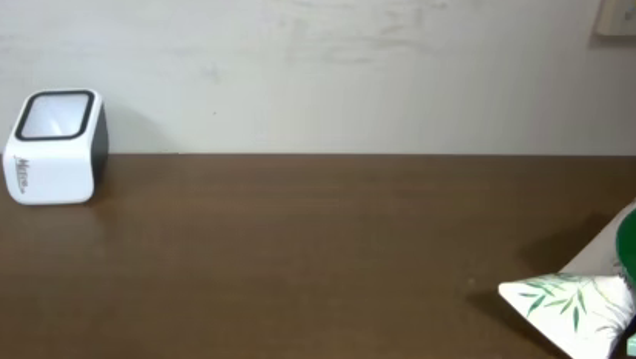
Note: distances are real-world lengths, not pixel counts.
[INFO] measured distance point (x=184, y=201) to point (x=533, y=185): 38.0 cm
[INFO] point-to-point distance point (x=327, y=19)–point (x=297, y=136): 14.1 cm
[INFO] point (x=96, y=187) depth from viewpoint: 51.2 cm
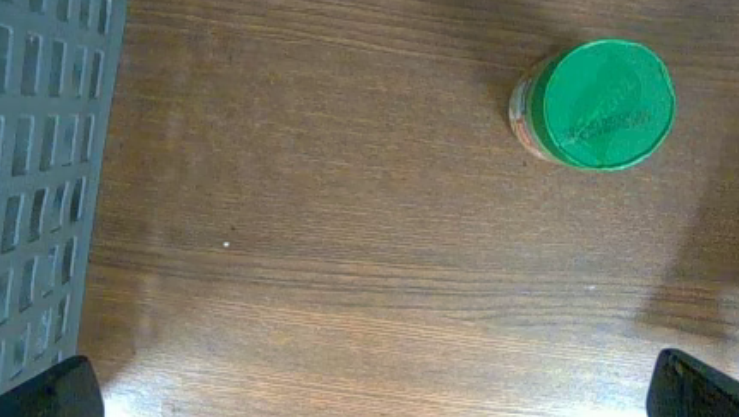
[INFO] measured distance point (x=576, y=416) to point (x=484, y=386): 6.7 cm
[INFO] point-to-point distance point (x=516, y=105)–point (x=588, y=199): 8.4 cm
[INFO] point (x=283, y=110) depth from viewpoint: 36.3 cm
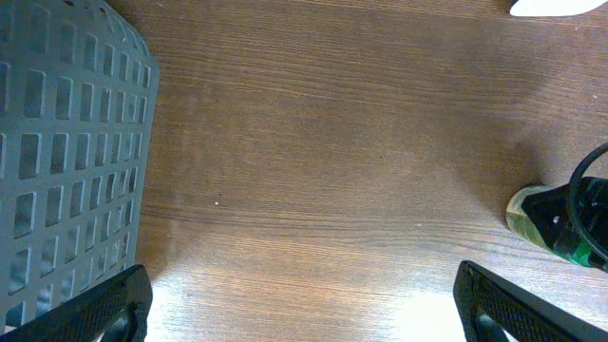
[INFO] measured distance point (x=534, y=266) to point (x=399, y=170): 20.5 cm
[INFO] point-to-point distance point (x=527, y=52)–point (x=291, y=72): 27.1 cm
[INFO] point (x=542, y=208) depth from viewpoint: 28.8 cm
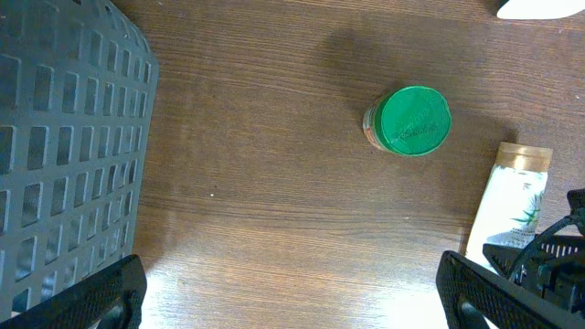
[INFO] measured distance point (x=454, y=111) to point (x=535, y=59): 11.1 cm
[INFO] point-to-point distance point (x=536, y=76)–point (x=218, y=130): 38.7 cm
[INFO] point (x=535, y=59) depth from viewpoint: 34.9 cm
